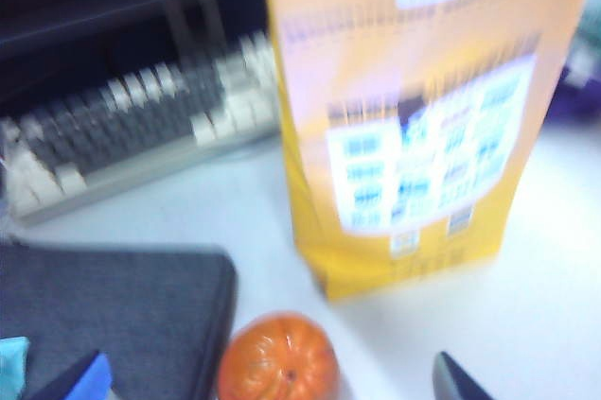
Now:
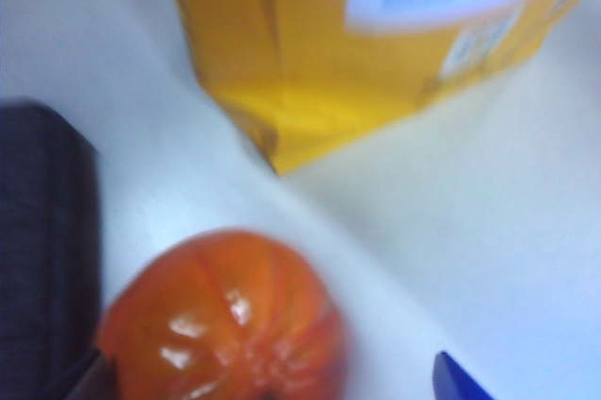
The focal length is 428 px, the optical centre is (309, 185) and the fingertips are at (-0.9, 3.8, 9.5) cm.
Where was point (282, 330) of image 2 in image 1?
[304, 350]
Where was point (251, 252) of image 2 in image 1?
[298, 320]
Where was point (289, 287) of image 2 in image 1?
[310, 335]
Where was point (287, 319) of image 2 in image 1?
[307, 347]
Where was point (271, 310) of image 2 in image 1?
[301, 342]
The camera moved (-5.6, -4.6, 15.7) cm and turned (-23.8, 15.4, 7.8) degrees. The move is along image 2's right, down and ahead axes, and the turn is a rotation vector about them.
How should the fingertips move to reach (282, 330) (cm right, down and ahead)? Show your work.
In image 1: (304, 350)
Lens distortion: small
Without the rotation = (304, 350) rotated by (23.8, -15.4, -7.8) degrees = (199, 174)
Parallax in y = 174 - 330 = -156 px
Pixels from centre = 174 - 185 = -11 px
Depth = (focal length · move down - pixels from centre · move ahead) / parallax = (428 · (-4.6) - (-11) · 15.7) / (-156) = (-1968.8 - (-172.7)) / (-156) = -1796.1 / (-156) = 11.5 cm
Right of the camera = (x - centre x) · depth / focal length = (282 - 309) · 11.5 / 428 = -0.7 cm
Down from the camera = (y - centre y) · depth / focal length = (330 - 185) · 11.5 / 428 = 3.9 cm
From the fingertips = (right, down, depth) - fingertips = (-0.7, 3.9, 11.5) - (-0.9, 3.8, 9.5) = (0.2, 0.1, 2.0) cm
Would the fingertips close on that exact spot? no
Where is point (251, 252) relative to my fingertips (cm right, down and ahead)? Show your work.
In image 1: (298, 320)
Lens distortion: small
Without the rotation = (298, 320) rotated by (23.8, -15.4, -7.8) degrees = (187, 147)
Parallax in y = 147 - 252 = -105 px
Pixels from centre = 147 - 185 = -38 px
Depth = (focal length · move down - pixels from centre · move ahead) / parallax = (428 · (-4.6) - (-38) · 15.7) / (-105) = (-1968.8 - (-596.6)) / (-105) = -1372.2 / (-105) = 13.1 cm
Right of the camera = (x - centre x) · depth / focal length = (251 - 309) · 13.1 / 428 = -1.8 cm
Down from the camera = (y - centre y) · depth / focal length = (252 - 185) · 13.1 / 428 = 2.1 cm
From the fingertips = (right, down, depth) - fingertips = (-1.8, 2.1, 13.1) - (-0.9, 3.8, 9.5) = (-0.9, -1.7, 3.6) cm
Would the fingertips close on that exact spot? no
